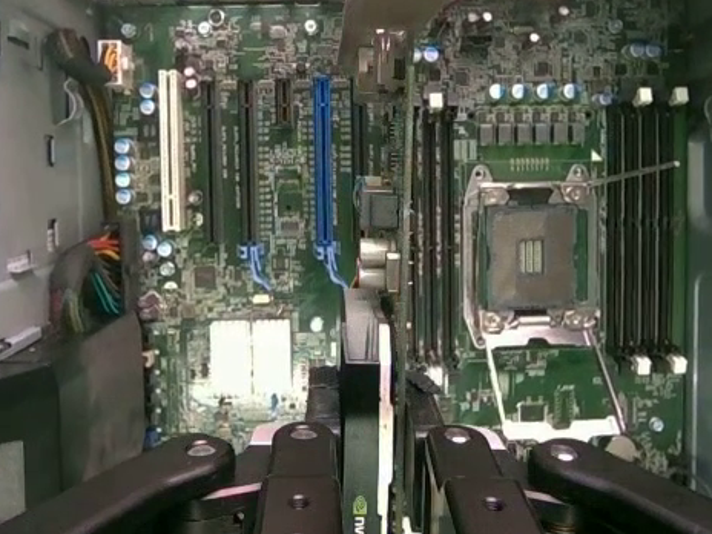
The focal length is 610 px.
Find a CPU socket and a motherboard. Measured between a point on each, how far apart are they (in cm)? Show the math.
CPU socket: pixel (528, 230), depth ≈ 33.8 cm
Motherboard: pixel (269, 177), depth ≈ 33.4 cm
Offset in the image plane ≈ 14.7 cm
Depth offset = 33.8 − 33.4 = 0.4 cm
Straight-line distance = √(offset in the image plane² + depth offset²) = √(14.7² + 0.4²) = 14.7 cm
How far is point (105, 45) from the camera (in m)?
0.305
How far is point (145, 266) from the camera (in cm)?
33.2
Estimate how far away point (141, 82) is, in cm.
32.9
